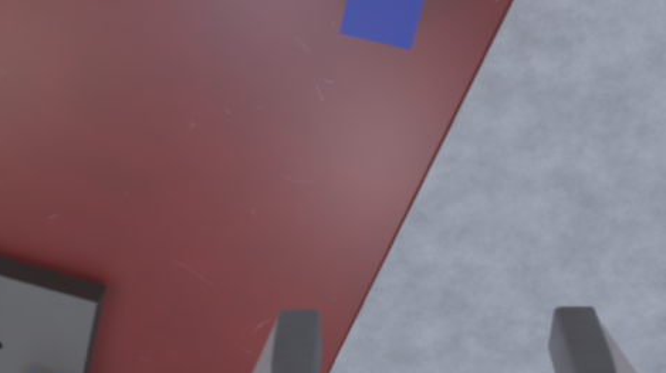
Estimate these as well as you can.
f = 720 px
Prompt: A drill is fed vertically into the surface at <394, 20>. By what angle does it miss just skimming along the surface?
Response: 90 degrees

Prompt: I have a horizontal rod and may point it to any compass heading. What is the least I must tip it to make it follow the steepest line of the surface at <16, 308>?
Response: 0 degrees

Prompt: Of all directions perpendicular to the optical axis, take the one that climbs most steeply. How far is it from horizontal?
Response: 30 degrees

